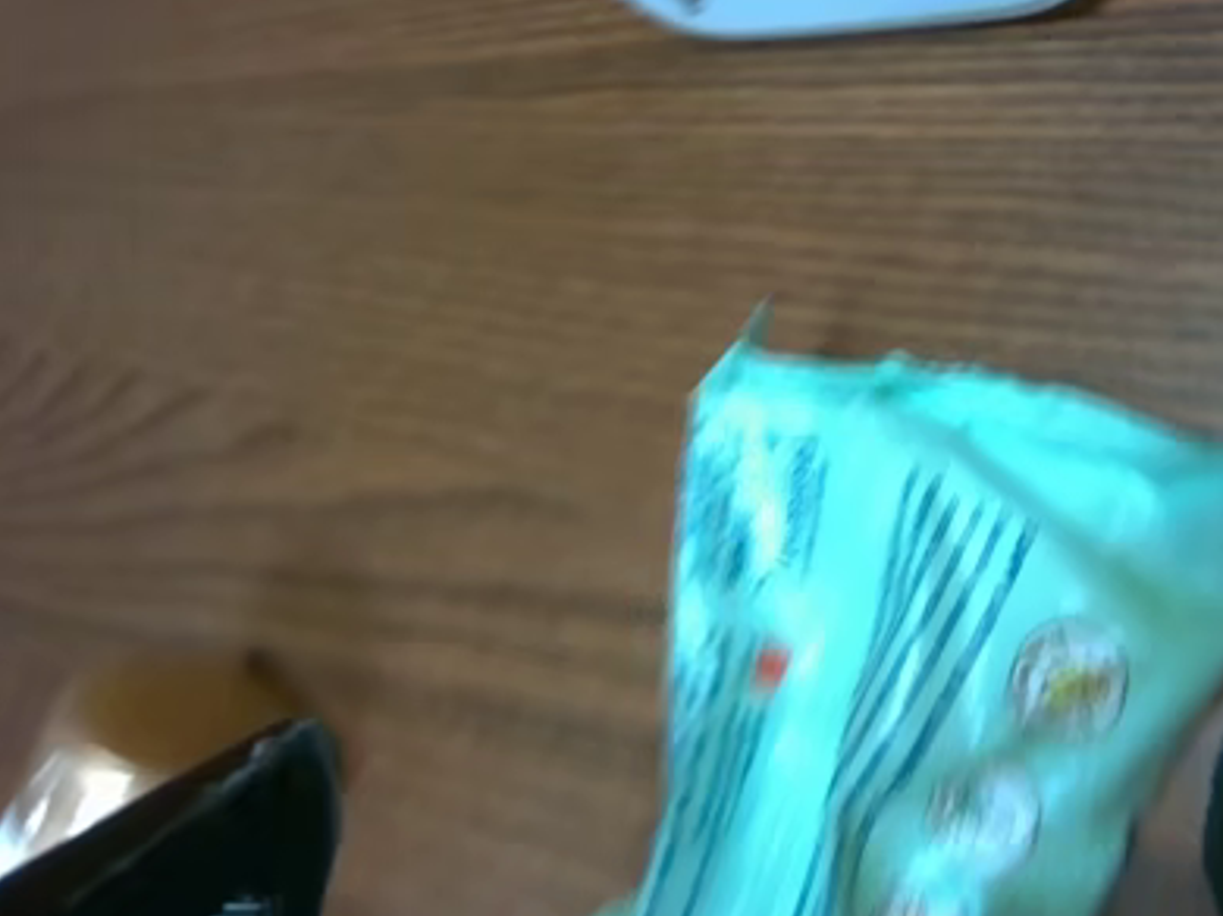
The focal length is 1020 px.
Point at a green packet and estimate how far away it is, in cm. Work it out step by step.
Position in the image: (979, 572)
Opposite edges: (671, 641), (1160, 766)
Size in pixels = √((1160 - 671)² + (766 - 641)²) = 505 px
Actual size ≈ 6.3 cm
Distance from the camera = focal length × actual size / size in pixels = 1020 × 6.3 / 505 = 12.7 cm
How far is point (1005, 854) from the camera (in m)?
0.12
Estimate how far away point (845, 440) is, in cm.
13.0
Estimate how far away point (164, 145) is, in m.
0.31
